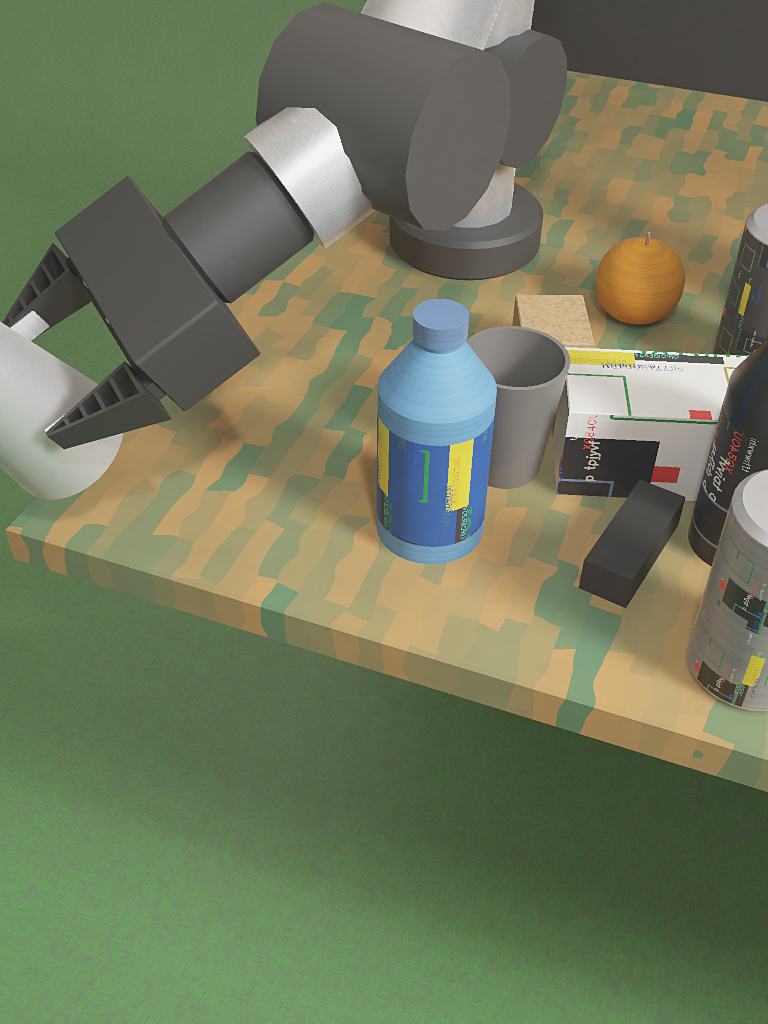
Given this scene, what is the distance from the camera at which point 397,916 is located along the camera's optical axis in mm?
1351

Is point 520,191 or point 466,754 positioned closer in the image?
point 520,191

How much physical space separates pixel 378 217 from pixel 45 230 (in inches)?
69.09

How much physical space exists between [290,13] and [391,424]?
3.289 m

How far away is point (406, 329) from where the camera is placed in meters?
0.865

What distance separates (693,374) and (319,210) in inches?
10.37

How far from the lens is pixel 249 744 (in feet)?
5.017

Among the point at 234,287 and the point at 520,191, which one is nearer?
the point at 234,287

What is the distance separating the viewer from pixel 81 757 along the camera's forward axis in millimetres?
1511

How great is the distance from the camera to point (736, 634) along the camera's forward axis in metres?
0.571

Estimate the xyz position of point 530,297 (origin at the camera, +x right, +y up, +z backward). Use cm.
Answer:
(10.4, 15.3, -80.2)

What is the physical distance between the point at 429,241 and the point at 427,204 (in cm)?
29.6

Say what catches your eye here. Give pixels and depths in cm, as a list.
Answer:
- bottle [434, 440]: 61.6 cm
- block [631, 543]: 66.3 cm

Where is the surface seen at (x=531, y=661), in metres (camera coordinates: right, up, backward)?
(0.082, -0.083, -0.628)

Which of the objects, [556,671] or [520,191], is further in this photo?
[520,191]

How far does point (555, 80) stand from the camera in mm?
857

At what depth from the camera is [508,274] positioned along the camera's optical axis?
925 mm

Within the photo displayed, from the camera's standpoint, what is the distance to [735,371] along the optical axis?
622mm
